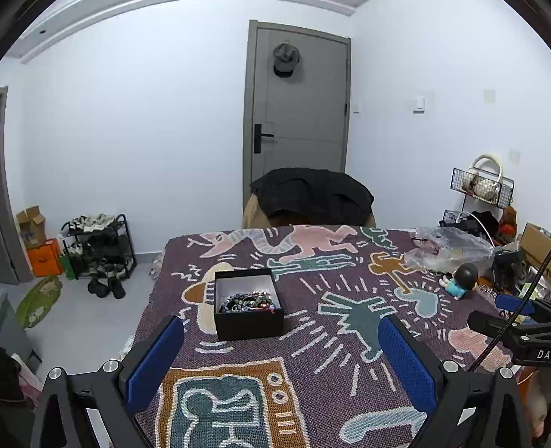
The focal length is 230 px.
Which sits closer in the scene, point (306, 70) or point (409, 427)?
point (409, 427)

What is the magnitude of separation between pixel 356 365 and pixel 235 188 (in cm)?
170.9

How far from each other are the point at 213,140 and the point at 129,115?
744 millimetres

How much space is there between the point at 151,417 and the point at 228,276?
11.00 inches

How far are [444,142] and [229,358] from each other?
128.4cm

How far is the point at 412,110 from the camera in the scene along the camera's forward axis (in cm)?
109.7

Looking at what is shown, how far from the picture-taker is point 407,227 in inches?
49.57

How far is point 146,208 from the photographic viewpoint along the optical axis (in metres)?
1.721

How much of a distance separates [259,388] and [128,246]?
1.910 m

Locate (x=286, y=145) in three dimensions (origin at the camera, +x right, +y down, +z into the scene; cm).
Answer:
(8.6, -63.8, 181.6)

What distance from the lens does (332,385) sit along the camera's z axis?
0.252m

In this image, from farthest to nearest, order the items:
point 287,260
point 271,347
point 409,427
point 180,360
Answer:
1. point 287,260
2. point 271,347
3. point 180,360
4. point 409,427

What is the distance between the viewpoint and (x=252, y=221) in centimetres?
86.0

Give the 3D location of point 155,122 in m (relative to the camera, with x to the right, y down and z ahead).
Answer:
(-0.921, -0.806, 1.508)

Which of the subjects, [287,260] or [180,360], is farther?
[287,260]

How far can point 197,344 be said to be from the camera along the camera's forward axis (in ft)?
1.031

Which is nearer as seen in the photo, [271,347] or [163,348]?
[163,348]

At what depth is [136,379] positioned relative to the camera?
0.057 meters

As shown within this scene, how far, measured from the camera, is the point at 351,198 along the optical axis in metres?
0.873

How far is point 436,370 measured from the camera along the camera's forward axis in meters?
0.058

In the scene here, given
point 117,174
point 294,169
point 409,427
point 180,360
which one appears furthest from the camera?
point 117,174

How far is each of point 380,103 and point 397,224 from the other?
870 millimetres

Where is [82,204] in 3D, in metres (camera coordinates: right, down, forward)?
(-1.700, -0.223, 1.528)
